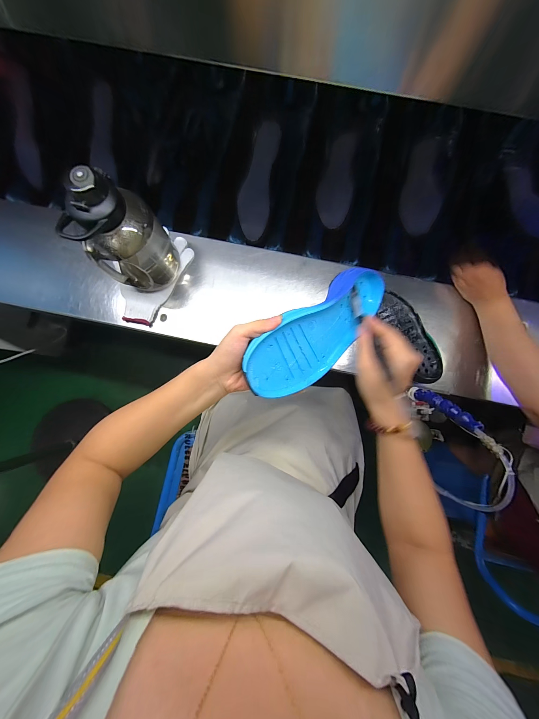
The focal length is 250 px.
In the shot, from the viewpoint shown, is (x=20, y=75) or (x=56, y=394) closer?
(x=20, y=75)

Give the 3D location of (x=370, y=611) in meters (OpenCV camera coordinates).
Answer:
(0.067, 0.167, 0.162)

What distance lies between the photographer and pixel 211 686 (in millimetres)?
130

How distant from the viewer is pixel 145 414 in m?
0.291

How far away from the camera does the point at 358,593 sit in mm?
167

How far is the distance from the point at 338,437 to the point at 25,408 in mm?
1166

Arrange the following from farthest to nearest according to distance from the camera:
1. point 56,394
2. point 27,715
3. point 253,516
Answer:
point 56,394 → point 253,516 → point 27,715

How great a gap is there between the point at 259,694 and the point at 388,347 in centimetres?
29.0

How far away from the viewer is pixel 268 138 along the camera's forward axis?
1.742 feet

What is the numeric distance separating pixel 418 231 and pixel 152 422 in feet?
2.013

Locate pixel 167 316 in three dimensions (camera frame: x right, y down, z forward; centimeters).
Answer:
(-22.3, -9.3, 53.4)

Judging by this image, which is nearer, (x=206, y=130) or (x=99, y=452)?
(x=99, y=452)

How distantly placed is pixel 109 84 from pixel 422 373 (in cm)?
92.1

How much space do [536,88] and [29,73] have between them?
155.2 cm

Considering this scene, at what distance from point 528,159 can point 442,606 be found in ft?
3.167

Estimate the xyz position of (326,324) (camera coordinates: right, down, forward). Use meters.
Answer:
(0.078, -0.048, 0.333)

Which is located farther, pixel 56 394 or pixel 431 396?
pixel 56 394

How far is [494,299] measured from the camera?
18.60 inches

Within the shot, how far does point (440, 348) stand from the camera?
0.526 metres

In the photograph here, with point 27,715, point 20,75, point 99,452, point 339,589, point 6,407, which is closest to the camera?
point 27,715

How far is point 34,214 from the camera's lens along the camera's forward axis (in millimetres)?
552

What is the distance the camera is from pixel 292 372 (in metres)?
0.318

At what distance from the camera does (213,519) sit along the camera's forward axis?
0.645 ft
